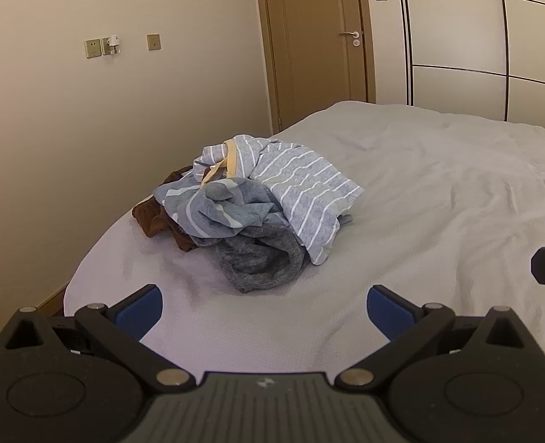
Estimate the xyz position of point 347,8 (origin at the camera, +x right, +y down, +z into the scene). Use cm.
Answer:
(60.6, -167.6, 197.0)

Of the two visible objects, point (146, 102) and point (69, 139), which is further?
point (146, 102)

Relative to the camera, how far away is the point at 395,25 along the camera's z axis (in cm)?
188.4

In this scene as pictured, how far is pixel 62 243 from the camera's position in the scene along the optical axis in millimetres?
1236

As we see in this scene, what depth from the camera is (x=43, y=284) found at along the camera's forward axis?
1155mm

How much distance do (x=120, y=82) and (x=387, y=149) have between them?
1.310 m

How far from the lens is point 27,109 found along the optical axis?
93.0 centimetres

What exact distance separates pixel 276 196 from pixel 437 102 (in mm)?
2303

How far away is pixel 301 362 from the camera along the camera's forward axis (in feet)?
0.816

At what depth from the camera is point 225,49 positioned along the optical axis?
78.73 inches

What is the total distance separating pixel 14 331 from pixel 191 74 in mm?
2003

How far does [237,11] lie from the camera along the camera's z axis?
2039 millimetres

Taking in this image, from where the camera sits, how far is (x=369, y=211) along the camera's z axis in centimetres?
50.0

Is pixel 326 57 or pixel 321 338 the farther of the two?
pixel 326 57

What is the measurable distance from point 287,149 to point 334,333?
0.245 meters

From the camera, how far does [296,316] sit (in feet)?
0.968

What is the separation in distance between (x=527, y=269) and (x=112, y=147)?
5.372 feet

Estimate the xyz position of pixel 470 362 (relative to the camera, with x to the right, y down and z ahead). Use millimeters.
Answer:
(47, 34, 57)

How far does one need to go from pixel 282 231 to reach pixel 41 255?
136.1cm

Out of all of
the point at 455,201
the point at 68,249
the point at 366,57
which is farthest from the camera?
the point at 366,57

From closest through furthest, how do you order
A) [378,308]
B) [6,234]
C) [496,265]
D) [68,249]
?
[378,308]
[496,265]
[6,234]
[68,249]

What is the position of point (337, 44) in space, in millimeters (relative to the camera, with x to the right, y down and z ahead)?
(533, -1420, 2163)

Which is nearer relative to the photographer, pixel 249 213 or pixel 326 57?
pixel 249 213
